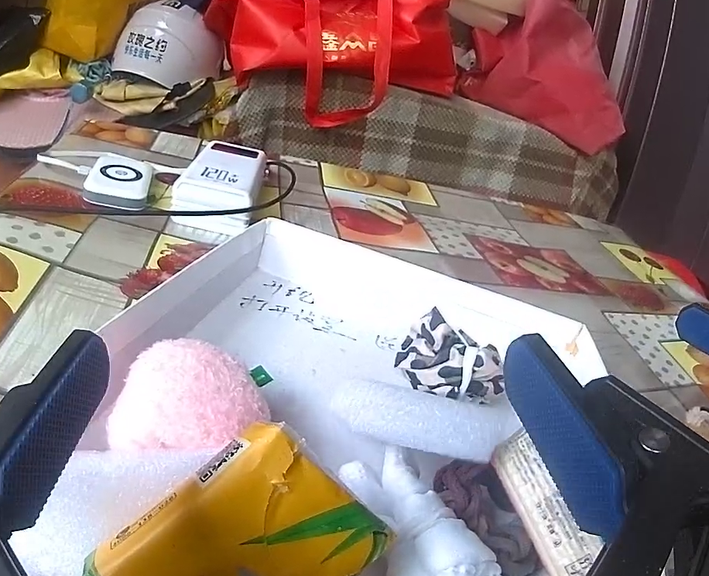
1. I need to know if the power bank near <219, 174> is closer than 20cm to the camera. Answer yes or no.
no
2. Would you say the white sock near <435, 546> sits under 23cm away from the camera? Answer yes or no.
yes
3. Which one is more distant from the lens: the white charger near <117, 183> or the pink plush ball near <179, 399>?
the white charger
